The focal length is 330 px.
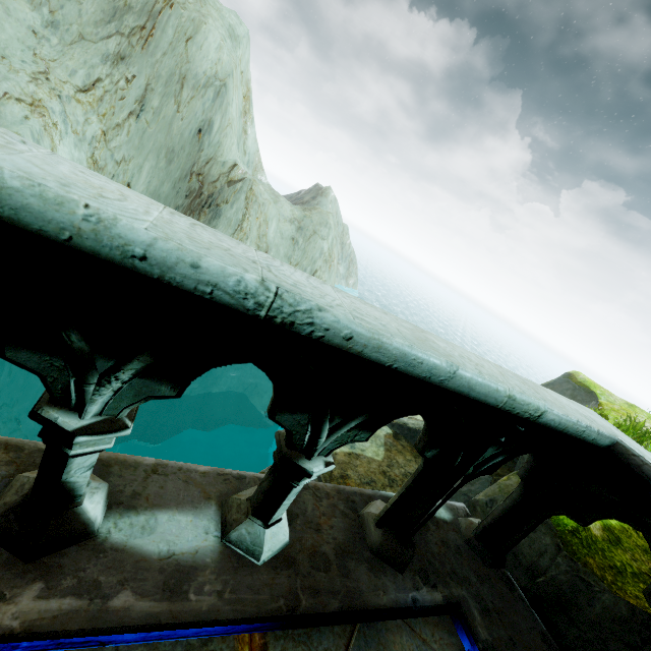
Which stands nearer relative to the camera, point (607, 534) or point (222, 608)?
point (222, 608)

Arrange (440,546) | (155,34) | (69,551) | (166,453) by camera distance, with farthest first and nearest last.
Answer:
(155,34) → (166,453) → (440,546) → (69,551)

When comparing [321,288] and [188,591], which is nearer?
[321,288]

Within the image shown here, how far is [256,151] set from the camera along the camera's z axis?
2448 cm

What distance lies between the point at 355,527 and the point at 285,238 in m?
22.0

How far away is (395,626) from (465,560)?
789 mm

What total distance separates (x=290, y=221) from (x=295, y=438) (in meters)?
23.1

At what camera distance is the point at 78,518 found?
4.15 feet

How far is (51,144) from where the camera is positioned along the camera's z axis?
49.2ft

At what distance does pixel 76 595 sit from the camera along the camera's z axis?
3.75 ft

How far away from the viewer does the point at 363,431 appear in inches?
60.1

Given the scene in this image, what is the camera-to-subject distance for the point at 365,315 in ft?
3.88

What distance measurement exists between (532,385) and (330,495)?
4.66 feet

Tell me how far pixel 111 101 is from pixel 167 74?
3.26 meters

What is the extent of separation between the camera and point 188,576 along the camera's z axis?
1.36 meters

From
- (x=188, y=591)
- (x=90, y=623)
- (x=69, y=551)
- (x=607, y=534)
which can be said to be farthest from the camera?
(x=607, y=534)

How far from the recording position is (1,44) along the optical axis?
14156mm

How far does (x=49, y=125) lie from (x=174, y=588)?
2074 cm

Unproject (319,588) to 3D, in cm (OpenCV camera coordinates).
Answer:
(-3, 129, 160)

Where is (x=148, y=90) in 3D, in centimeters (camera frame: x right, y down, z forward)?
(-950, -1260, 1742)

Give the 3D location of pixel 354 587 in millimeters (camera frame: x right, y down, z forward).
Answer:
(151, 1363, 1694)

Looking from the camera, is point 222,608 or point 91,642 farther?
point 222,608

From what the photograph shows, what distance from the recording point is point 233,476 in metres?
1.88
